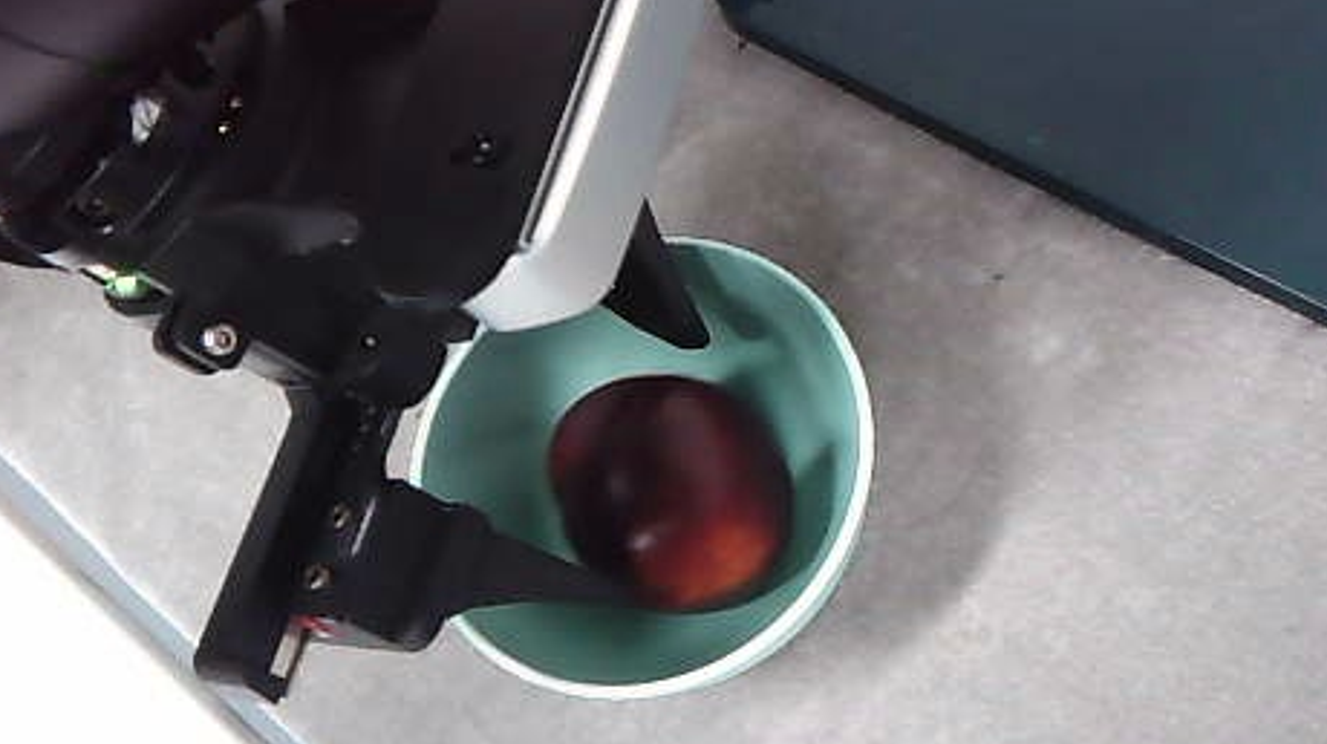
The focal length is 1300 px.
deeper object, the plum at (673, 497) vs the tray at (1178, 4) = The tray.
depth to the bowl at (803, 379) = 13 inches.
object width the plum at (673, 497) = 2 inches.
